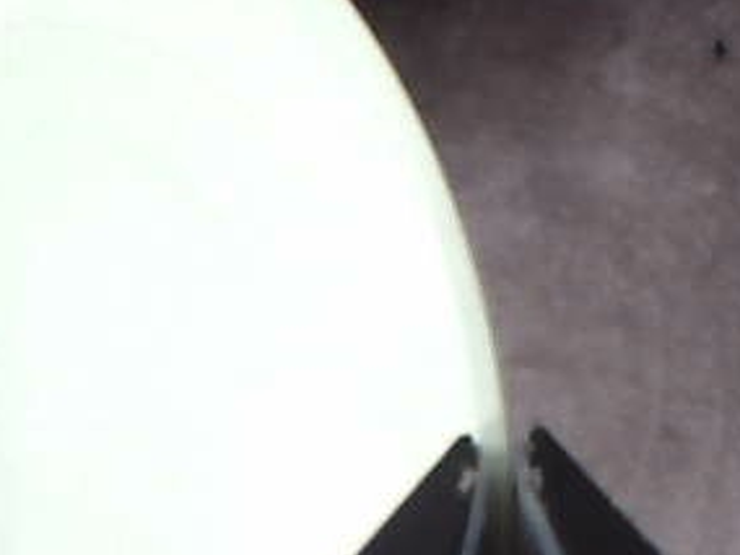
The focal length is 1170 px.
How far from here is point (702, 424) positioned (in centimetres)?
24.7

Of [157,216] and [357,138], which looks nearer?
[357,138]

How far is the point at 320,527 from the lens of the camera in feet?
0.520

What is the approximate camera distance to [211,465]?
16.9cm

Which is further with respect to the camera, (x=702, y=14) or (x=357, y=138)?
(x=702, y=14)

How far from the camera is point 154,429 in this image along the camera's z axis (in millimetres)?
175

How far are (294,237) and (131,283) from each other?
3.1 centimetres

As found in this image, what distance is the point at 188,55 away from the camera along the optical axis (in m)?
0.165

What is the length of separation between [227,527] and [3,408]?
0.045m

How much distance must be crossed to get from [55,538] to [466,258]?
0.087 m

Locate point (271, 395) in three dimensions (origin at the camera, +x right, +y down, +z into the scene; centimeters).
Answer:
(-1.3, 1.6, 16.3)

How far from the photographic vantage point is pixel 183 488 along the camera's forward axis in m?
0.172

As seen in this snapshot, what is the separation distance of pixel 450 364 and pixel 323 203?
0.028 meters

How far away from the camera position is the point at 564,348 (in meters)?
0.265

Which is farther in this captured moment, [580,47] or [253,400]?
[580,47]

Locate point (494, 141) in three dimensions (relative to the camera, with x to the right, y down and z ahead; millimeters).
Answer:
(30, -33, 280)

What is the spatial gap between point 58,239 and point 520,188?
12.4cm

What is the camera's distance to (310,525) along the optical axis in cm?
15.9

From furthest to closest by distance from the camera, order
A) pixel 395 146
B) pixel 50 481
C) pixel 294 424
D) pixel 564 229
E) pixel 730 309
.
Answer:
pixel 564 229
pixel 730 309
pixel 50 481
pixel 294 424
pixel 395 146

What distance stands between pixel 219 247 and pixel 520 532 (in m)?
0.073

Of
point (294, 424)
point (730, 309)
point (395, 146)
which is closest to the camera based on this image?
point (395, 146)

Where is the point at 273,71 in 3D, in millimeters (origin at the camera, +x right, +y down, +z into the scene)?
(-13, -27, 156)

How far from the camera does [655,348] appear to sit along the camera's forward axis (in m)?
0.254
